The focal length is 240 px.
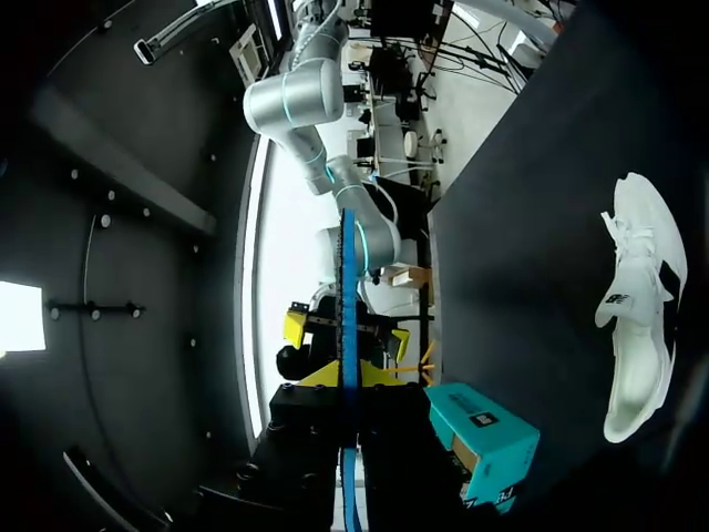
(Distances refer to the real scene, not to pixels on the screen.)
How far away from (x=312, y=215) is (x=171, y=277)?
7.163ft

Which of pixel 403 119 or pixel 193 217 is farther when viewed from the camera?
pixel 403 119

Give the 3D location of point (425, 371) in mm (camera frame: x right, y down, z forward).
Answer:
(779, 1060, 2240)

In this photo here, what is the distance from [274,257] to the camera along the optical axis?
10.731 feet

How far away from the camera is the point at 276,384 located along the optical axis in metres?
3.07

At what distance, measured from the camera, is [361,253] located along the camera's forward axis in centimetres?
42.7

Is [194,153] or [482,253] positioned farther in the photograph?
[194,153]

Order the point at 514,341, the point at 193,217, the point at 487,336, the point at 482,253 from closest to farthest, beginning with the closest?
1. the point at 514,341
2. the point at 487,336
3. the point at 482,253
4. the point at 193,217

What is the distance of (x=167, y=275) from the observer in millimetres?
2220

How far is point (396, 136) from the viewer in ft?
11.45

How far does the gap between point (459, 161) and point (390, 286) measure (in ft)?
6.27

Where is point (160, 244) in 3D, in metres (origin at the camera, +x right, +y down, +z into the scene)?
(-2.262, -0.323, 2.052)

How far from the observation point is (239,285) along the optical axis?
9.465 feet

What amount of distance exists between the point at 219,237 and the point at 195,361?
72.68 inches

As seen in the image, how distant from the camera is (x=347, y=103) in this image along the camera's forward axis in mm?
3562

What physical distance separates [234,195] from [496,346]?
3630mm

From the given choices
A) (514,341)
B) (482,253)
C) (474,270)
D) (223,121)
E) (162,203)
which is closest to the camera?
(514,341)

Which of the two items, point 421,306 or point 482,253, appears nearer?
point 482,253

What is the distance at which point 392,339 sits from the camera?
275 mm

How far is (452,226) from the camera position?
76.2 cm

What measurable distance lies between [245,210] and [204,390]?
9.050ft

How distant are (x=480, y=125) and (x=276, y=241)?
9.720 ft

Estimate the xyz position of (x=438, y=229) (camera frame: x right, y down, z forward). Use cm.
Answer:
(34.9, -17.1, 90.0)
